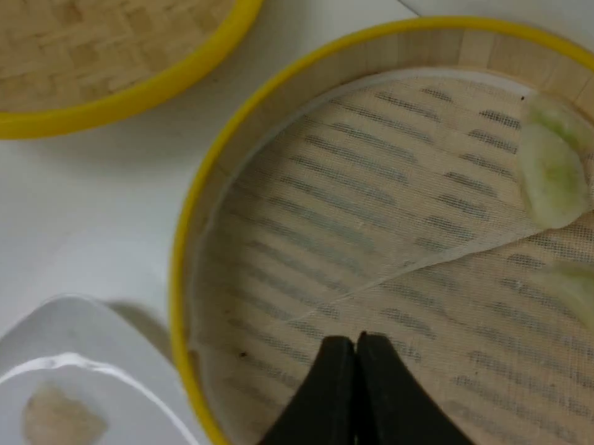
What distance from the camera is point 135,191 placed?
1.237ft

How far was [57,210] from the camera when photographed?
0.382m

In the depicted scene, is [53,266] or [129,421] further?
[53,266]

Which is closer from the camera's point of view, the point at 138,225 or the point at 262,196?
the point at 262,196

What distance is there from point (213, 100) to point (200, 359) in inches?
7.12

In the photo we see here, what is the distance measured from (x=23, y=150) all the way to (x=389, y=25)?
0.260 metres

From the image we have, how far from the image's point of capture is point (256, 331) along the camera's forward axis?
0.305m

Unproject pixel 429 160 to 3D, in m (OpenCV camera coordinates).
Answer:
(0.076, -0.036, 0.318)

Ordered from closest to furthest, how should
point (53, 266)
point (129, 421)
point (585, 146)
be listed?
point (585, 146) < point (129, 421) < point (53, 266)

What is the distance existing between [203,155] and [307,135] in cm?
8.3

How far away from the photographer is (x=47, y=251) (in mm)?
376

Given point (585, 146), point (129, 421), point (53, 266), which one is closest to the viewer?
point (585, 146)

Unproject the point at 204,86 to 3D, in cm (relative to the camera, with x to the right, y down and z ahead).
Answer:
(-6.2, -9.3, 38.9)

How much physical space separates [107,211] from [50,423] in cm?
13.3

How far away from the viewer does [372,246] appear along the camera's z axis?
0.307 metres

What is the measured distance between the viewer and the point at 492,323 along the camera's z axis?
28.7 centimetres

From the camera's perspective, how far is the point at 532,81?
0.315 meters

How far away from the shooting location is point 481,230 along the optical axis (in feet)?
0.980

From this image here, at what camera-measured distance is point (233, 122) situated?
0.304 m

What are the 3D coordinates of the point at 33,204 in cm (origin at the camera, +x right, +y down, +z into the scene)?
(-17.4, -1.1, 38.6)

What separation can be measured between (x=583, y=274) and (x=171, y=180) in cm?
25.5

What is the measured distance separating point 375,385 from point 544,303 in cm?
22.6

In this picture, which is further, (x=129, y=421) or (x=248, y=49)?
(x=248, y=49)
